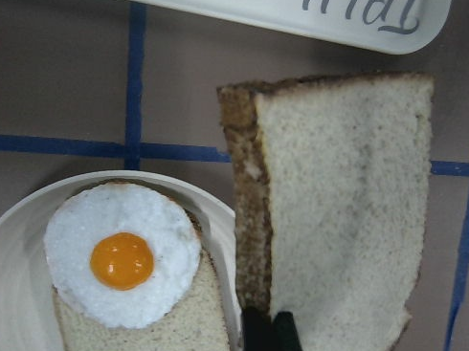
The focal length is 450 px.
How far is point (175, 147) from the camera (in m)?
0.29
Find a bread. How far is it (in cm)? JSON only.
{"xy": [330, 150], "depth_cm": 15.2}
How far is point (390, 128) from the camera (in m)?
0.17
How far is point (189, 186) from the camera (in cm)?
26.7
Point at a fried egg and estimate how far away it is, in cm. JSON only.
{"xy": [122, 245], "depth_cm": 26.3}
